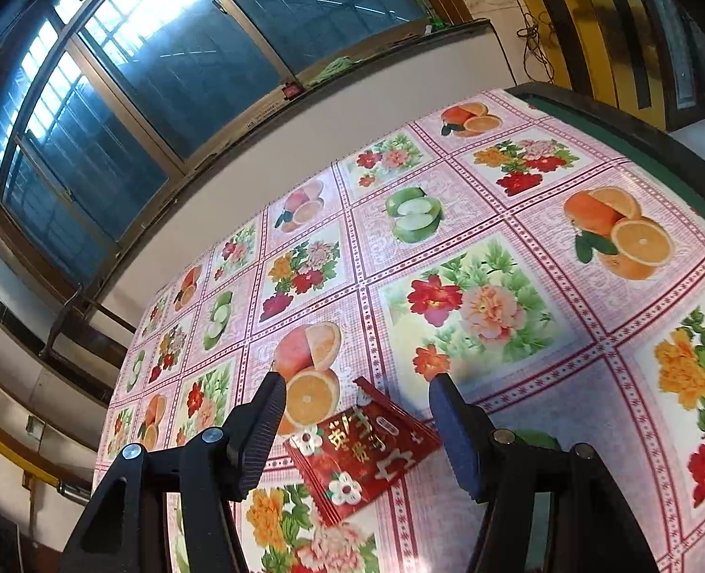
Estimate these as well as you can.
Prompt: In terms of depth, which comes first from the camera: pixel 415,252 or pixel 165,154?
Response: pixel 415,252

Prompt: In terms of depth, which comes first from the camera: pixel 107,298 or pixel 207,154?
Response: pixel 207,154

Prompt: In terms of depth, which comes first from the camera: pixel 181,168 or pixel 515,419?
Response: pixel 515,419

